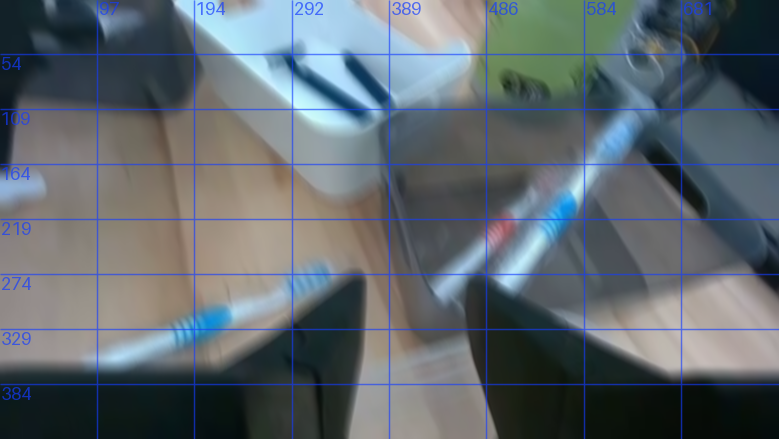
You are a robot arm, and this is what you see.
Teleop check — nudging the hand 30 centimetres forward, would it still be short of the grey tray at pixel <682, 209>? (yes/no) no
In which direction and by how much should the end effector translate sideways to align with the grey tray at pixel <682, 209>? right: 18.6 centimetres
